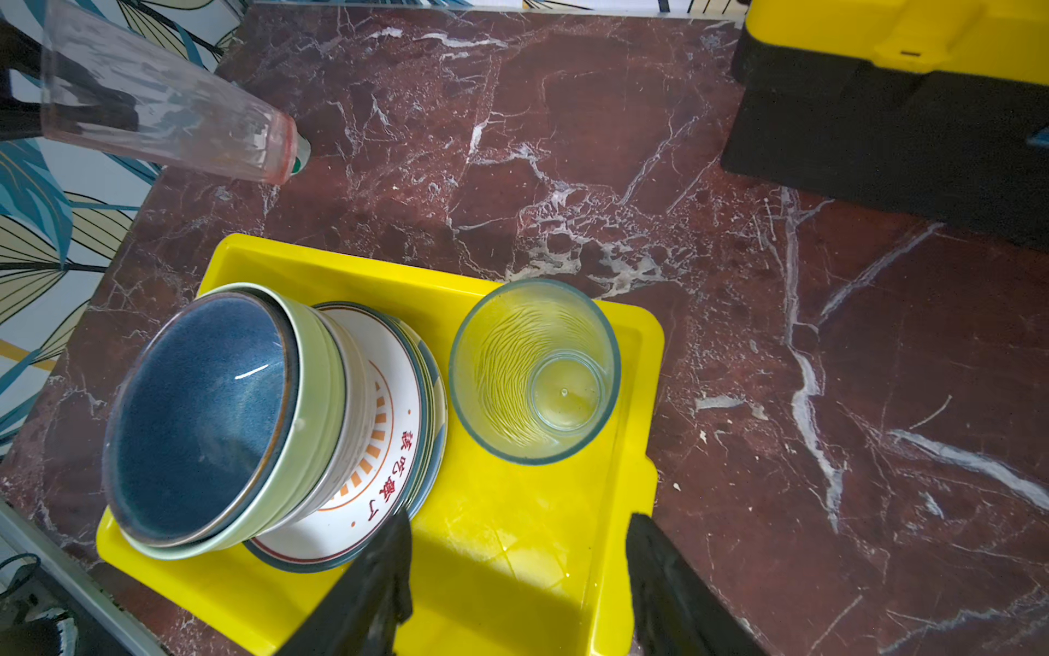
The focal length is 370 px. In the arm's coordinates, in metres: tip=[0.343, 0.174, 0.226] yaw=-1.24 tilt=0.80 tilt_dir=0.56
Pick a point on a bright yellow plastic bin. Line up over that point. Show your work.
Bright yellow plastic bin: at (519, 534)
Where the gripper would land: (572, 474)
Error right in the picture: about -0.043 m
Error up in the picture: about -0.041 m
Picture right, in the arm's axes = (cos(yaw), sin(yaw)) = (cos(-1.24), sin(-1.24)) = (0.325, -0.946)
Picture up, in the arm's axes = (-sin(yaw), cos(yaw)) = (0.946, 0.325)
Move = error right * picture right + error up * picture up = -0.043 * (0.325, -0.946) + (-0.041) * (0.946, 0.325) = (-0.053, 0.027) m
Goal = tip + move = (0.343, 0.174) + (-0.053, 0.027) = (0.290, 0.201) m
Length of the move = sqrt((-0.053)^2 + 0.027^2) = 0.059 m
Lined up before moving (within 0.02 m)? 0.059 >= 0.02, so no
